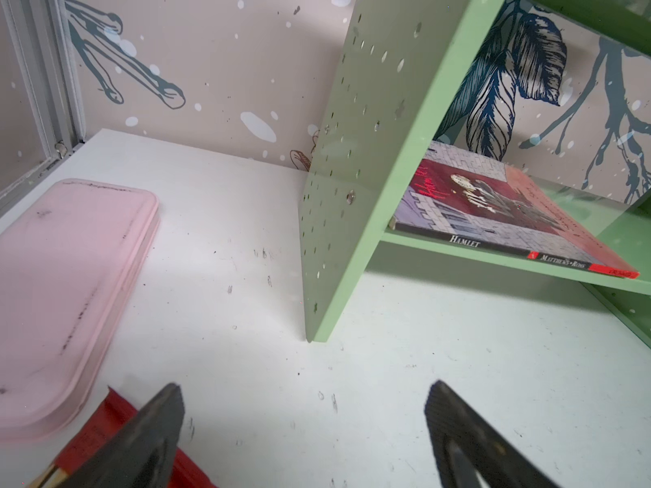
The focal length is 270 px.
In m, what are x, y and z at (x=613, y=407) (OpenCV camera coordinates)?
(0.288, 0.154, 0.304)

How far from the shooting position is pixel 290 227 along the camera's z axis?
0.344 m

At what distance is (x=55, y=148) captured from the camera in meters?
0.356

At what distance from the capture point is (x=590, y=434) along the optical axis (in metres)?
0.267

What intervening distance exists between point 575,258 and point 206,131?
18.03 inches

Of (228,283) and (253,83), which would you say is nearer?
(228,283)

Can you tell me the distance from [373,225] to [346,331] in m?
0.133

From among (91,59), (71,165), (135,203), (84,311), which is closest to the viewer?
(84,311)

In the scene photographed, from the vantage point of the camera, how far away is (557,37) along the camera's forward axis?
464 millimetres

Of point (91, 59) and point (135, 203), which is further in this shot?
point (91, 59)

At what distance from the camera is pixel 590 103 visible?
0.548m

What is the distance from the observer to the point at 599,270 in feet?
0.664

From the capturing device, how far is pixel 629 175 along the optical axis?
673mm

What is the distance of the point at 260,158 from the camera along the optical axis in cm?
46.6

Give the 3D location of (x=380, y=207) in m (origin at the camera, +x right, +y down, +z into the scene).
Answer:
(0.029, -0.018, 0.149)

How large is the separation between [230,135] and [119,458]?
44.4cm

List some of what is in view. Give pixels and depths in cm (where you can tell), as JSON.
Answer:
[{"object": "pink case", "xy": [29, 296], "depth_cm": 15.6}, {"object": "red crisp bag", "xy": [114, 426]}, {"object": "pink-and-red book", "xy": [507, 212], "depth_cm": 22.1}]

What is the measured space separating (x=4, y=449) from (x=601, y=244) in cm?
40.0
